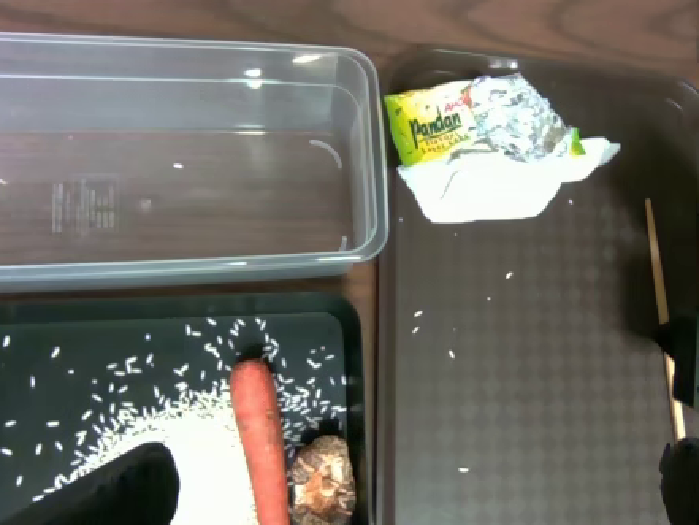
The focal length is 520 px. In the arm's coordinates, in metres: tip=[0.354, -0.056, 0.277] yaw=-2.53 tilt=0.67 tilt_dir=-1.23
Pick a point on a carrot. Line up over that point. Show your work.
Carrot: at (252, 387)
Spot straight below the gripper: (336, 406)
Gap right in the picture ≈ -0.056 m
Gap up in the picture ≈ 0.012 m
Picture right, in the arm's axes = (cos(yaw), sin(yaw)) = (cos(-2.53), sin(-2.53)) = (-0.819, -0.574)
Picture up, in the arm's axes = (-sin(yaw), cos(yaw)) = (0.574, -0.819)
Move = gap right × picture right + gap up × picture up = -0.056 × (-0.819, -0.574) + 0.012 × (0.574, -0.819) = (0.053, 0.022) m
Target = tip + move = (0.354, -0.056) + (0.053, 0.022) = (0.407, -0.034) m
Length of the move = √(0.053² + 0.022²) = 0.057 m
Lined up before moving (within 0.02 m)? 0.057 ≥ 0.02, so no
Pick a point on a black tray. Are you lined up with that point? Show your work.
Black tray: at (523, 422)
Spot straight below the gripper: (336, 406)
Gap right in the picture ≈ 0.139 m
Gap up in the picture ≈ -0.012 m
Picture right, in the arm's axes = (cos(yaw), sin(yaw)) = (cos(-2.53), sin(-2.53)) = (-0.819, -0.574)
Picture up, in the arm's axes = (-sin(yaw), cos(yaw)) = (0.574, -0.819)
Move = gap right × picture right + gap up × picture up = 0.139 × (-0.819, -0.574) + (-0.012) × (0.574, -0.819) = (-0.121, -0.070) m
Target = tip + move = (0.354, -0.056) + (-0.121, -0.070) = (0.233, -0.126) m
Length of the move = √((-0.121)² + (-0.070)²) = 0.140 m
Lined up (within 0.02 m)? 0.140 ≥ 0.02, so no
